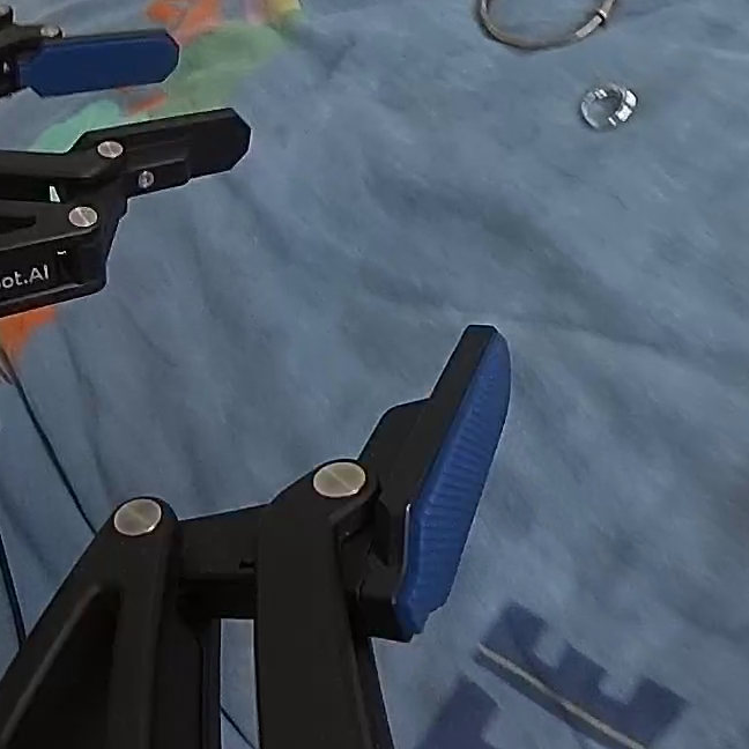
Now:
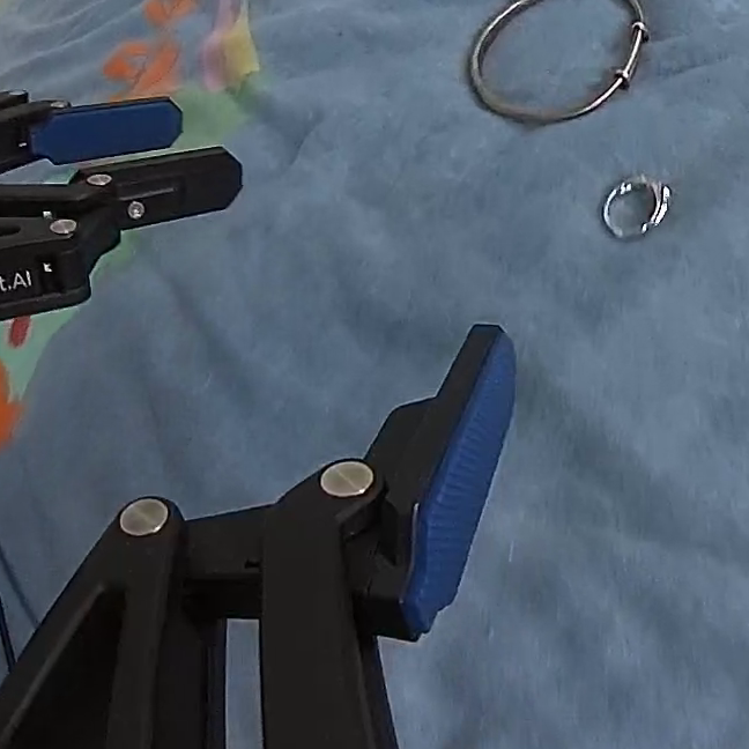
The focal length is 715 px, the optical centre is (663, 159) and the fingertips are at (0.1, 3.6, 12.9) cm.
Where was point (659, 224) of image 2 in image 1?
[624, 118]
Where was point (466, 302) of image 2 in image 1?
[472, 173]
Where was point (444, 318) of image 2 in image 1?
[454, 186]
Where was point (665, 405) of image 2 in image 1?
[622, 241]
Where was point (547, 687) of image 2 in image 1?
[521, 457]
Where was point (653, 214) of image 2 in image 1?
[620, 111]
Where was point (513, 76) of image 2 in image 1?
[513, 15]
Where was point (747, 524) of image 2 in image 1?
[682, 327]
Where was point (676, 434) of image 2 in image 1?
[631, 261]
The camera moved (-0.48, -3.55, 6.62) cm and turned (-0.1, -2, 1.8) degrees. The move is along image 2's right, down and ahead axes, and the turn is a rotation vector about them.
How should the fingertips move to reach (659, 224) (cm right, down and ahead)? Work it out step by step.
Match in image 1: (624, 118)
Lens distortion: small
Corrected for the turn = (624, 118) rotated by (0.1, 2, -1.8) degrees = (648, 118)
Shift in y = 118 - 224 = -106 px
Pixels from centre = 118 - 159 = -41 px
Depth = (focal length * move down - pixels from centre * move ahead) / shift = (715 * (-3.55) - (-41) * 6.62) / (-106) = (-2538.25 - (-271.42)) / (-106) = -2266.83 / (-106) = 21.4 cm
Right of the camera = (x - centre x) * depth / focal length = (659 - 663) * 21.4 / 715 = -0.1 cm
Down from the camera = (y - centre y) * depth / focal length = (224 - 159) * 21.4 / 715 = 1.9 cm
From the fingertips = (right, down, depth) - fingertips = (-0.1, 1.9, 21.4) - (0.1, 3.6, 12.9) = (-0.2, -1.7, 8.5) cm
Between the fingers? no
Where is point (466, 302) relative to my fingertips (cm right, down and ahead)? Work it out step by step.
Match in image 1: (472, 173)
Lens distortion: small
Corrected for the turn = (472, 173) rotated by (0.1, 2, -1.8) degrees = (499, 177)
Shift in y = 177 - 302 = -125 px
Pixels from centre = 177 - 159 = 18 px
Depth = (focal length * move down - pixels from centre * move ahead) / shift = (715 * (-3.55) - 18 * 6.62) / (-125) = (-2538.25 - 119.16) / (-125) = -2657.41 / (-125) = 21.3 cm
Right of the camera ≈ -6.1 cm
Down from the camera ≈ 4.4 cm
From the fingertips = (right, down, depth) - fingertips = (-6.1, 4.4, 21.3) - (0.1, 3.6, 12.9) = (-6.2, 0.8, 8.4) cm
Between the fingers? no
